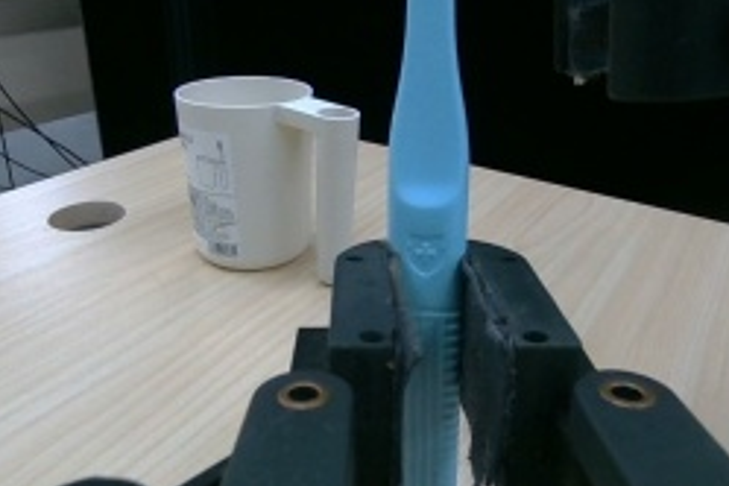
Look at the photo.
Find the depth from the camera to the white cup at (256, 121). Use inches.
The depth is 12.7 in.
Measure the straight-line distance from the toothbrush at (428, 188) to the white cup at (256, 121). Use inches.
~9.9 in
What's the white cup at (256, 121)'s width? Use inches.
Looks like 3.6 in.
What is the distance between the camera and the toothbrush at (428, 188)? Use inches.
Roughly 3.4 in from the viewpoint.
